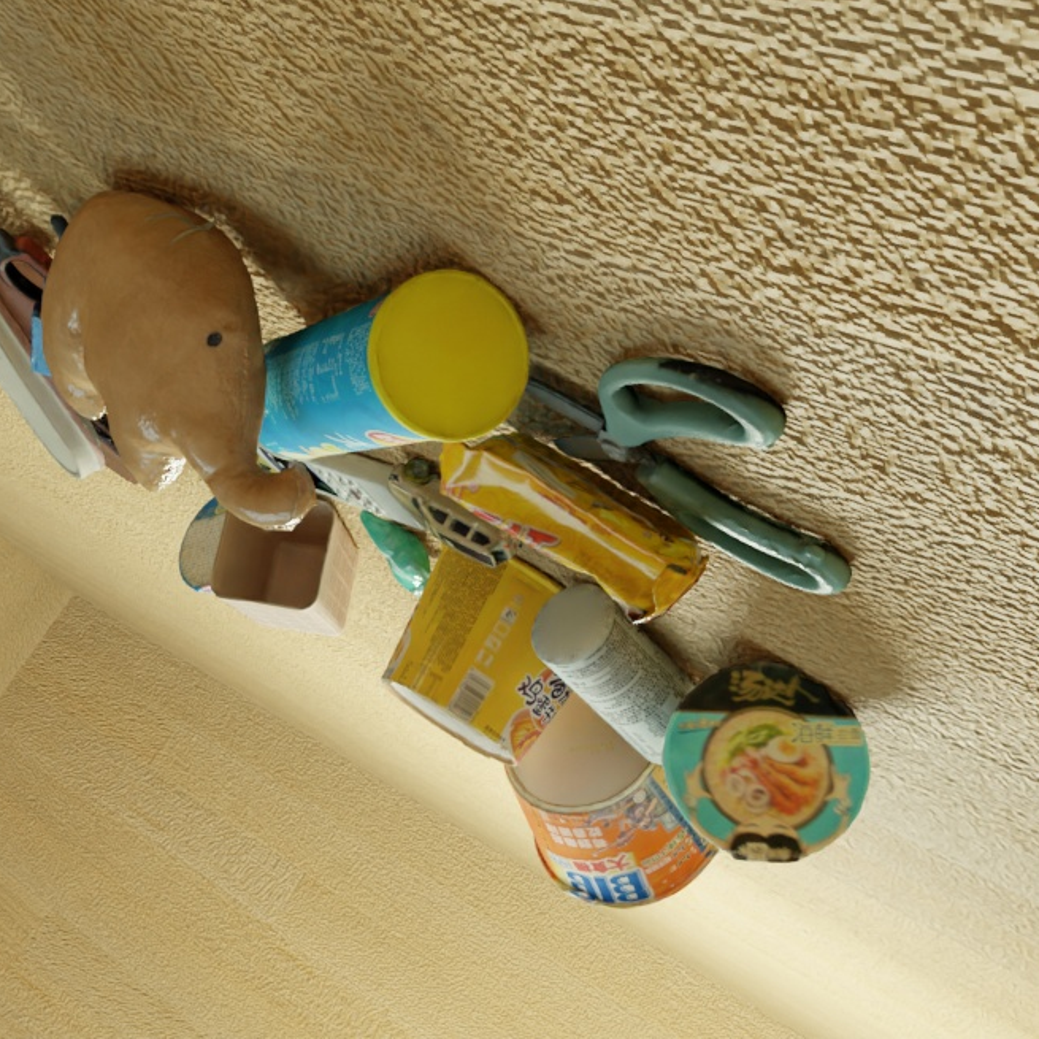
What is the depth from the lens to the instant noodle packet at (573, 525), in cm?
69.0
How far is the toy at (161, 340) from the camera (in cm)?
72.6
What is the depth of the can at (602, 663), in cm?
92.6
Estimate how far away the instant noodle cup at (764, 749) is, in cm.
85.3
